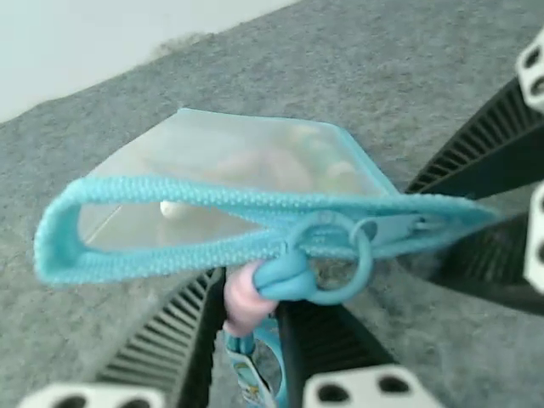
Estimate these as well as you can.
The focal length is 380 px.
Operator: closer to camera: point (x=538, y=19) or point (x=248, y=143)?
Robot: Point (x=248, y=143).
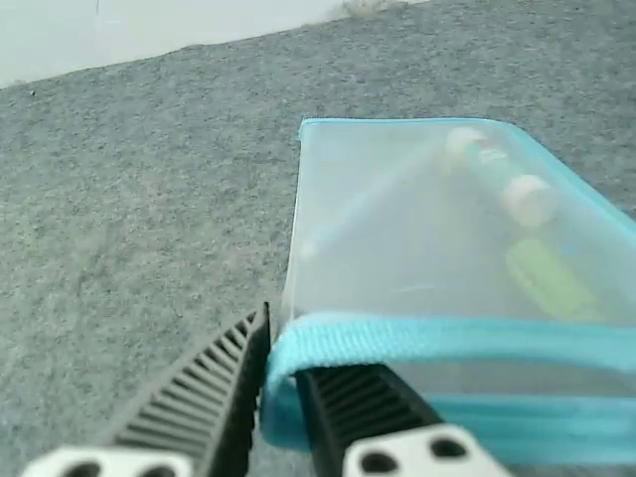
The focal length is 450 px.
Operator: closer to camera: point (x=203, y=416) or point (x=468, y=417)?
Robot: Point (x=203, y=416).
